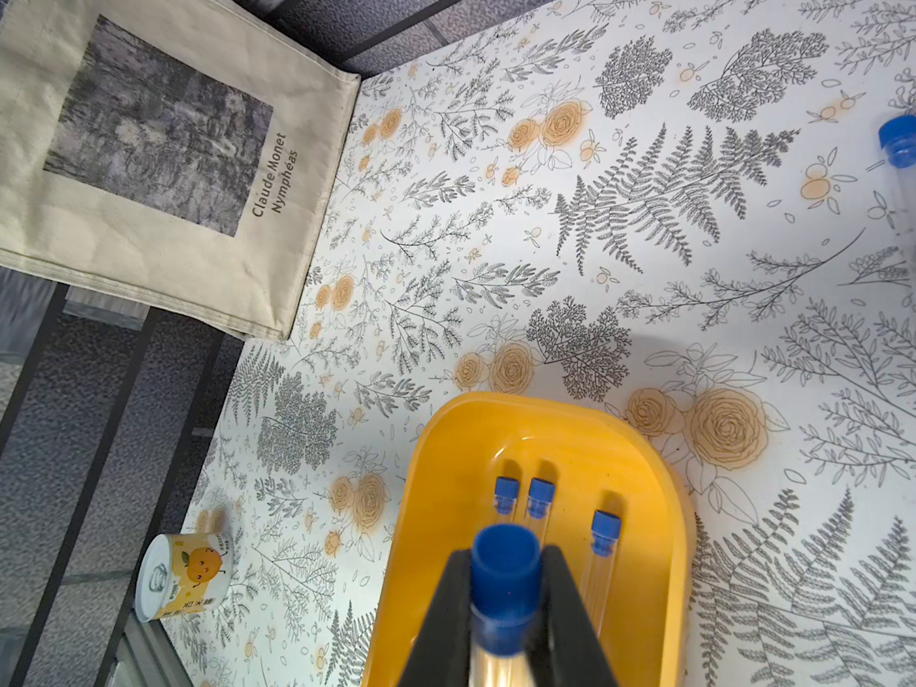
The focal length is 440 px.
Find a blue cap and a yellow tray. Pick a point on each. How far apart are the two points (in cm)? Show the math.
Blue cap: at (503, 550), depth ≈ 8.7 cm
Yellow tray: at (490, 435), depth ≈ 29.1 cm
Offset across the image ≈ 2.9 cm
Depth offset = 29.1 - 8.7 = 20.4 cm
Straight-line distance = √(offset across the image² + depth offset²) = √(2.9² + 20.4²) = 20.6 cm
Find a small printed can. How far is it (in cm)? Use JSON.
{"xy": [185, 569], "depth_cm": 44.5}
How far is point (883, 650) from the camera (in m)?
0.178
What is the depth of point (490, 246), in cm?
37.6
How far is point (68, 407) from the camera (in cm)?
53.6
